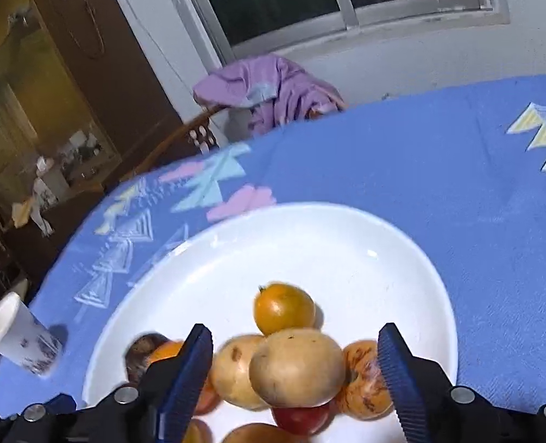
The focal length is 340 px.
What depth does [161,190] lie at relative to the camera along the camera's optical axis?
498 millimetres

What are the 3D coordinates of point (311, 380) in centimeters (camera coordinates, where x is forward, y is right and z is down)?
(12.3, 1.5, 6.4)

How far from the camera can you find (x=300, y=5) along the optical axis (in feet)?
3.67

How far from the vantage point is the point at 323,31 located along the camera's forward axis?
115.0 centimetres

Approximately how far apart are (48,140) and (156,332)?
1588 mm

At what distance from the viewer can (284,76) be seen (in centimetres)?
91.1

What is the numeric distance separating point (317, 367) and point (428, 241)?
0.15 m

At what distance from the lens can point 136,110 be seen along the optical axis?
3.849ft

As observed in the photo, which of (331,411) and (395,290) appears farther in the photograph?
(395,290)

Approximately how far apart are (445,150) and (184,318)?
29.1 cm

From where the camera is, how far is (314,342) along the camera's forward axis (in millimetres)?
136

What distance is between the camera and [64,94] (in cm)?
96.8

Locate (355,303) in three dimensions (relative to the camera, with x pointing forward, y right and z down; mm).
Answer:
(208, 53, 53)

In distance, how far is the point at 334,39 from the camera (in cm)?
110.1

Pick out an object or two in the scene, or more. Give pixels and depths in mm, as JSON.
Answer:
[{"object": "tan round fruit", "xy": [297, 369], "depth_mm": 125}, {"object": "plate", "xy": [349, 222], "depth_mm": 234}]

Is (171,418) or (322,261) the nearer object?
(171,418)

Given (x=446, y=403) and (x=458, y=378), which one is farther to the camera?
(x=458, y=378)

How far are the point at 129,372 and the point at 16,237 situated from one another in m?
1.63
